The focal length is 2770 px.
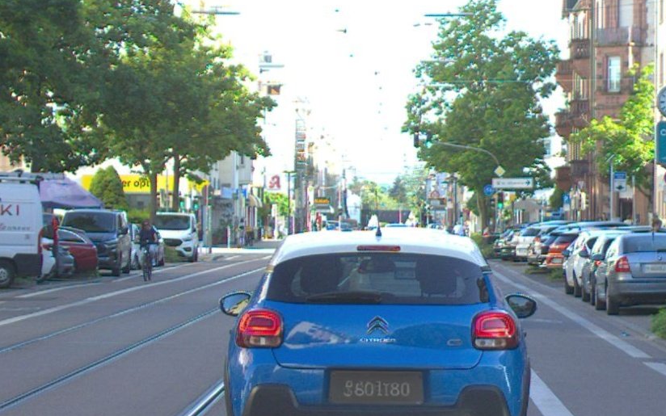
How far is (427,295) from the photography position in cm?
1483

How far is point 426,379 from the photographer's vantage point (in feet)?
48.0

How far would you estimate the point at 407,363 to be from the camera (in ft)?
48.1

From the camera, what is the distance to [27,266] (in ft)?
208

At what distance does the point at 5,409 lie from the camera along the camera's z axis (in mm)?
22652

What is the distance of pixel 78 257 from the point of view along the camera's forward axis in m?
69.1

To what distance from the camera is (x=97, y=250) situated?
7755 centimetres
